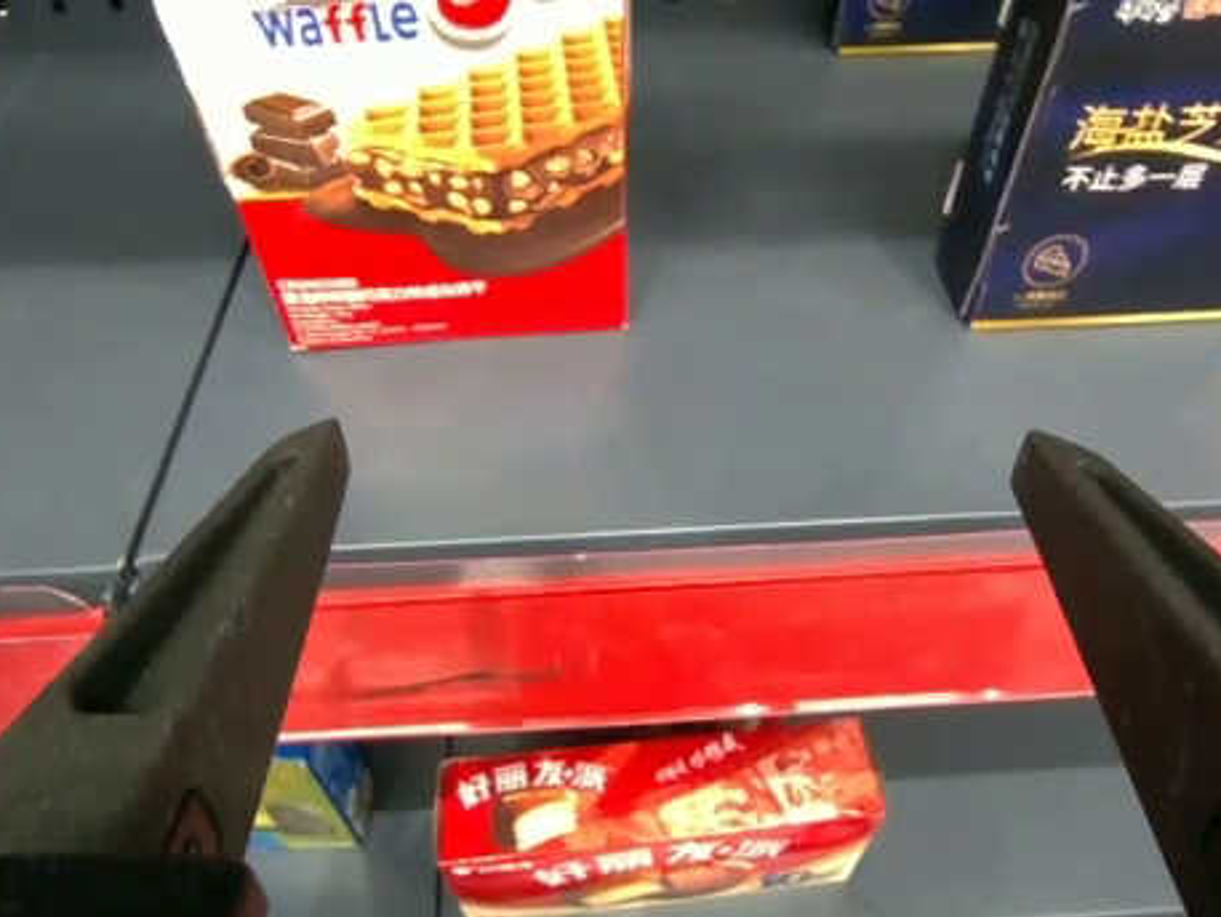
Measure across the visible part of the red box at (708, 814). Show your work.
Actual size ≈ 24.1 cm
Opposite edges: (435, 845), (883, 795)
Apparent size = sqrt((883 - 435)^2 + (845 - 795)^2) = 451 px
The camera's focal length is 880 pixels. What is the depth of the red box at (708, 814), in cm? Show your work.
Distance from the camera = focal length * actual size / apparent size = 880 * 24.1 / 451 = 47.0 cm
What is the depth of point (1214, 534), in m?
0.209
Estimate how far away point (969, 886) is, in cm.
54.5
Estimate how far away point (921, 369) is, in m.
0.249
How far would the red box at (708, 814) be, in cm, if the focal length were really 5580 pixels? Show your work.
Distance from the camera = focal length * actual size / apparent size = 5580 * 24.1 / 451 = 298.2 cm
